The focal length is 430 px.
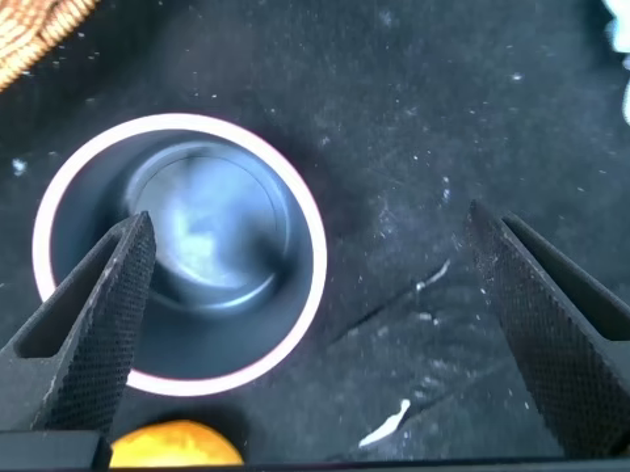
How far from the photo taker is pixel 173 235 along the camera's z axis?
0.175 meters

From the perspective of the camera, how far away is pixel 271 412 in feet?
0.654

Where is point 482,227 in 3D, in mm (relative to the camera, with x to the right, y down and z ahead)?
(45, -2, 119)

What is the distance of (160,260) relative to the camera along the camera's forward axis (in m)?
0.177

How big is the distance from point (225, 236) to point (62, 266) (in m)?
0.067

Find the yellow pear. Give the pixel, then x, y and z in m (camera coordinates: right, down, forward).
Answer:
(172, 445), at (-0.058, 0.085, 0.167)

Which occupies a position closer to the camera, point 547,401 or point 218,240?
point 547,401

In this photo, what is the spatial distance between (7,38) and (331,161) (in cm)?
12.5

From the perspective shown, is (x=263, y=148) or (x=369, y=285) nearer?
(x=263, y=148)

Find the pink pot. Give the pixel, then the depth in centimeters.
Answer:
(179, 249), 17.7 centimeters

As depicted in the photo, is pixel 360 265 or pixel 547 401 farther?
pixel 360 265

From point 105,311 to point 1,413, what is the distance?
0.026 metres

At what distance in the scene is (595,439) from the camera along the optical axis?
0.078 meters

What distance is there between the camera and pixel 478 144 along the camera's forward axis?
0.185 m

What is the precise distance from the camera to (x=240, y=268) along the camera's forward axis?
18.3 centimetres

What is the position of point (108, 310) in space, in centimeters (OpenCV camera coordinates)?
(-4.3, 1.5, 8.4)

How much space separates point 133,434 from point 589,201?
0.731 feet

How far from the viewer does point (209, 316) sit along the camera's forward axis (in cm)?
18.4

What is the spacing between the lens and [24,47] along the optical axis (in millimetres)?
143
